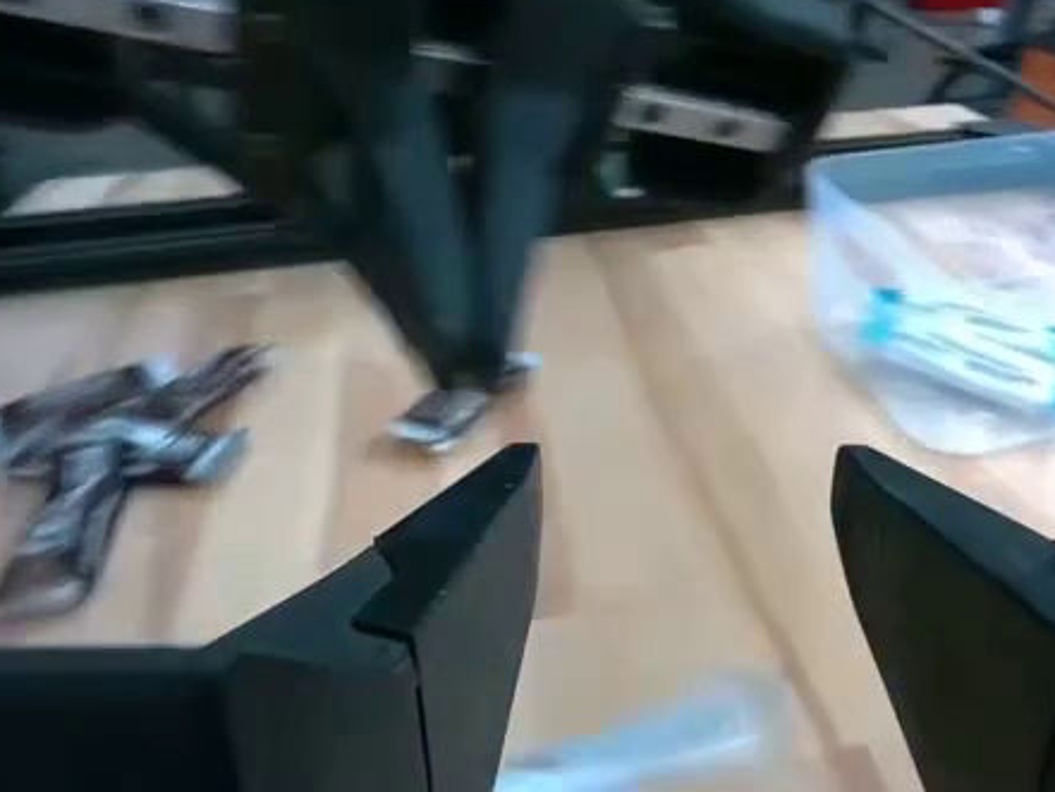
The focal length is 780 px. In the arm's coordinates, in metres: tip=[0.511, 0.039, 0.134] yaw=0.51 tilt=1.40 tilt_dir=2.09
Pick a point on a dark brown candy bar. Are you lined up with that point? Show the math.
Dark brown candy bar: at (51, 573)
Spot straight below the gripper: below the image
Offset right in the image ≈ -0.206 m
Offset up in the image ≈ 0.097 m
Image right, in the arm's axes = (cos(yaw), sin(yaw)) = (cos(0.51), sin(0.51)) = (0.873, 0.488)
Image up, in the arm's axes = (-sin(yaw), cos(yaw)) = (-0.488, 0.873)
Move = offset right × image right + offset up × image up = -0.206 × (0.873, 0.488) + 0.097 × (-0.488, 0.873) = (-0.227, -0.016) m
New position = tip + move = (0.511, 0.039) + (-0.227, -0.016) = (0.284, 0.023) m
Distance to move = √((-0.227)² + (-0.016)²) = 0.228 m
Lined up (within 0.02 m)? 0.228 ≥ 0.02, so no
